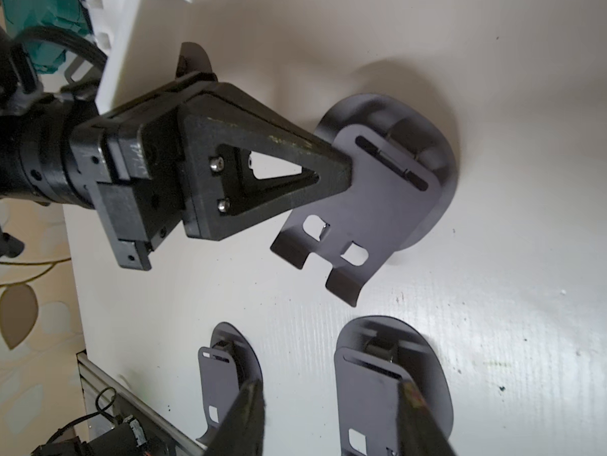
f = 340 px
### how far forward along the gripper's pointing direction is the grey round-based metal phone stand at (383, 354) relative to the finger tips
The grey round-based metal phone stand at (383, 354) lies ahead of the gripper tips, along the gripper axis, by 9 cm.

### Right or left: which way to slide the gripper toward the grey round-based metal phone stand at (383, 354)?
Measured against the claw, the grey round-based metal phone stand at (383, 354) lies right.

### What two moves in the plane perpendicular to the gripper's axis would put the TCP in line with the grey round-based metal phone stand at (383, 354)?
The alignment correction needed for the grey round-based metal phone stand at (383, 354) in the gripper frame is 3 cm right and 8 cm down.

